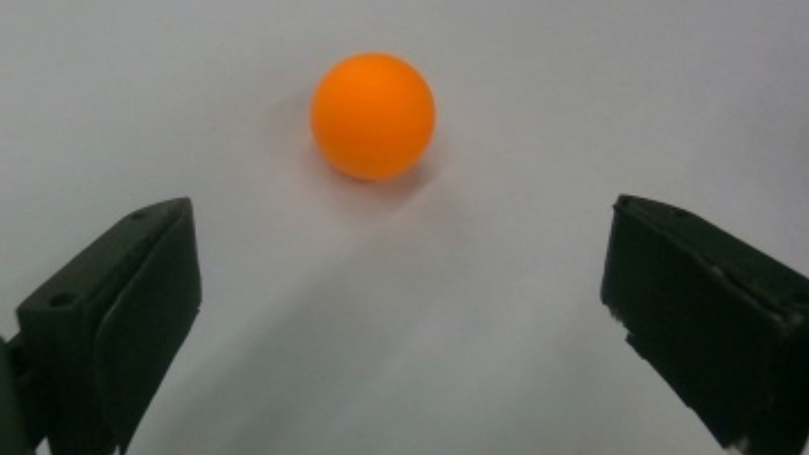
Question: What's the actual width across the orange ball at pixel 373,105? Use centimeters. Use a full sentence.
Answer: Width-wise, the orange ball at pixel 373,105 comes in at 3.8 centimeters.

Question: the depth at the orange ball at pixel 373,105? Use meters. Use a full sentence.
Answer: Relative to the camera, the orange ball at pixel 373,105 sits at a depth of 0.143 meters.

